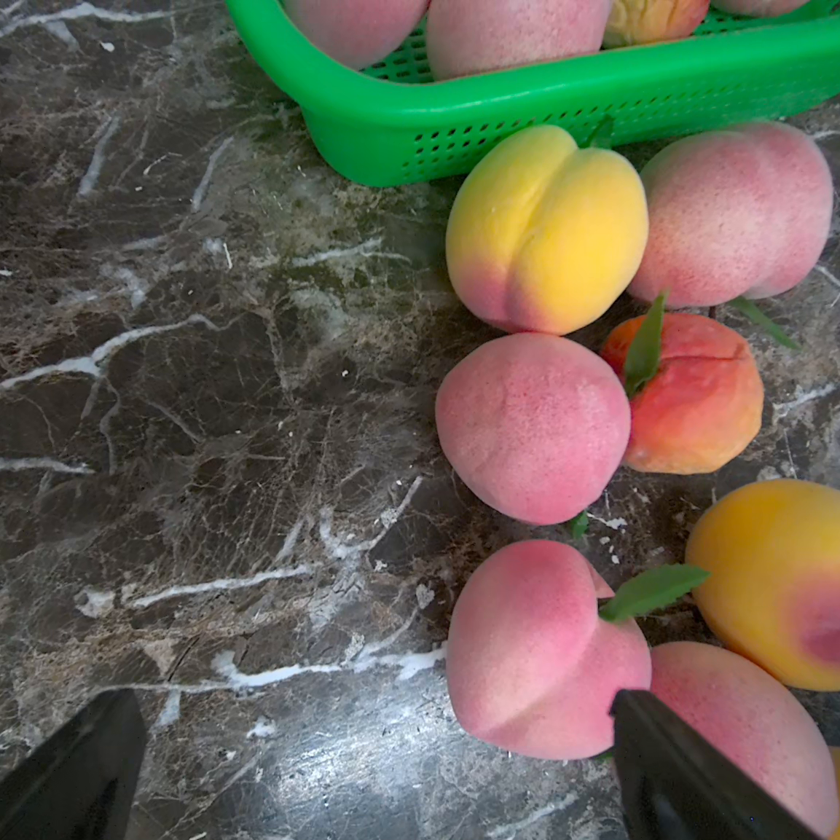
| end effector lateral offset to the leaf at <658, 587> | 0.10 m to the right |
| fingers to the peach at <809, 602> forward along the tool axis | 0.08 m |
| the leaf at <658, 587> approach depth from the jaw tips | 0.08 m |
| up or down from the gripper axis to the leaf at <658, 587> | down |
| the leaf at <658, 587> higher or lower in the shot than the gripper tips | higher |
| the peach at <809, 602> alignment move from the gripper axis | 0.17 m to the right; 0.05 m down |
